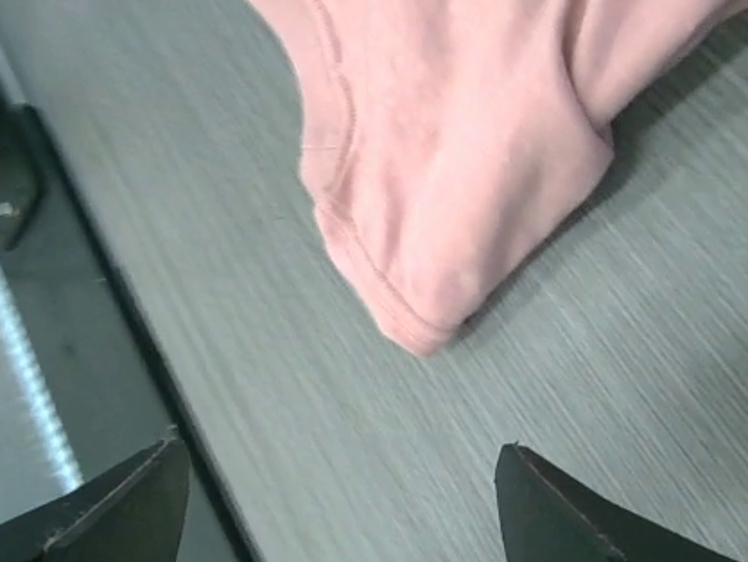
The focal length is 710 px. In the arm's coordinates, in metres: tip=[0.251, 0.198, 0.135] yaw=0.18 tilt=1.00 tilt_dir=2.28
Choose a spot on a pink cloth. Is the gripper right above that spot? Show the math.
Pink cloth: pixel (467, 70)
Spot straight below the gripper: (562, 410)
Gap right in the picture ≈ -0.022 m
Gap up in the picture ≈ 0.112 m
Picture right, in the arm's axes = (cos(yaw), sin(yaw)) = (cos(0.18), sin(0.18)) = (0.984, 0.179)
Picture up, in the arm's axes = (-sin(yaw), cos(yaw)) = (-0.179, 0.984)
Move = gap right × picture right + gap up × picture up = -0.022 × (0.984, 0.179) + 0.112 × (-0.179, 0.984) = (-0.042, 0.106) m
Goal = tip + move = (0.251, 0.198) + (-0.042, 0.106) = (0.209, 0.304) m
Distance to move = √((-0.042)² + 0.106²) = 0.114 m
Lined up (within 0.02 m)? 0.114 ≥ 0.02, so no
